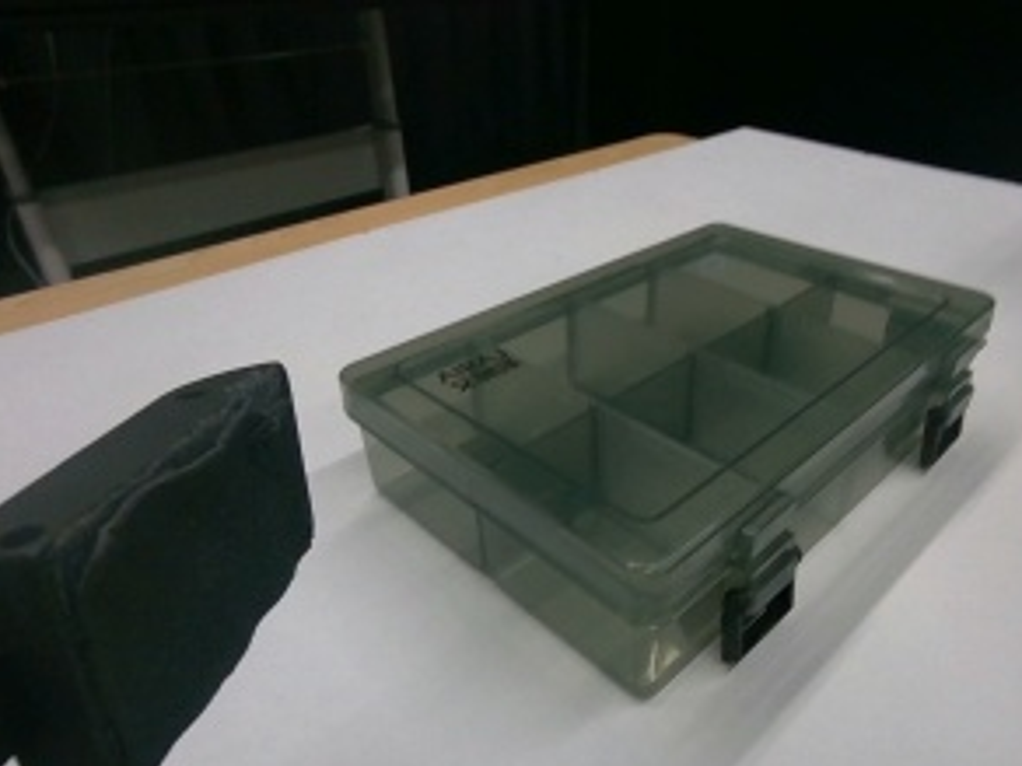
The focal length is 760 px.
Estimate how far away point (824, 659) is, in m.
0.20
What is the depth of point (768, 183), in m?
0.58
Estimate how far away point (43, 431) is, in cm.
28.6
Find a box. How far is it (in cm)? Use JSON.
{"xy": [628, 435], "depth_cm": 22.2}
